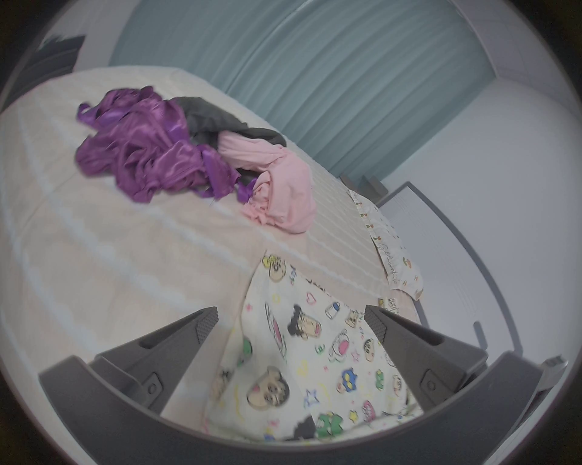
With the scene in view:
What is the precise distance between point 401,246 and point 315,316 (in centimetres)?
87.8

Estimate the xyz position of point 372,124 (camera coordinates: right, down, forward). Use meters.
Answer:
(0.726, -0.956, 1.117)

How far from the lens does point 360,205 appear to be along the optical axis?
37.01 inches

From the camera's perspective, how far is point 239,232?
0.776 ft

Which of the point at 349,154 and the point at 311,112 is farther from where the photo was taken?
the point at 349,154

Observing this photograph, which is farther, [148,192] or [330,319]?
[330,319]

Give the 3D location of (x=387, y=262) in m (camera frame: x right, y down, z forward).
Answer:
(0.426, 0.131, 0.617)

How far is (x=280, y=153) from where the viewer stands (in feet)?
0.90

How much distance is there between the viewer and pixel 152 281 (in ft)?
0.40

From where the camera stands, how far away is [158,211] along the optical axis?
0.16 m

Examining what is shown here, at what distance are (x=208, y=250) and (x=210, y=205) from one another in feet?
0.27

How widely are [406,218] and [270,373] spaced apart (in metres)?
1.30

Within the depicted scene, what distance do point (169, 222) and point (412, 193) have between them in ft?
4.91

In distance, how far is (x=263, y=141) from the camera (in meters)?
0.26

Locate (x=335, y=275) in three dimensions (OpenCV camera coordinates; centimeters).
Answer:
(10.3, 9.7, 34.4)

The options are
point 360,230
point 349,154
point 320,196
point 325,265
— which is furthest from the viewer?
point 349,154

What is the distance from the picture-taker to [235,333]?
148mm

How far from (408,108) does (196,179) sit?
68.98 inches

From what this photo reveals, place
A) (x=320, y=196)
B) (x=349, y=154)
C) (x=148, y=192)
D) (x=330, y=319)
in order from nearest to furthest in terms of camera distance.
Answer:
(x=148, y=192) → (x=330, y=319) → (x=320, y=196) → (x=349, y=154)

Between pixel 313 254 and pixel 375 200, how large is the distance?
129.4 cm

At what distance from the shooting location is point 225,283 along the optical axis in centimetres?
17.6

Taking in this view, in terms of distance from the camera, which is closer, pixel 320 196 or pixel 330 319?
pixel 330 319

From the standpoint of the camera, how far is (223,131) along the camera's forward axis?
234mm
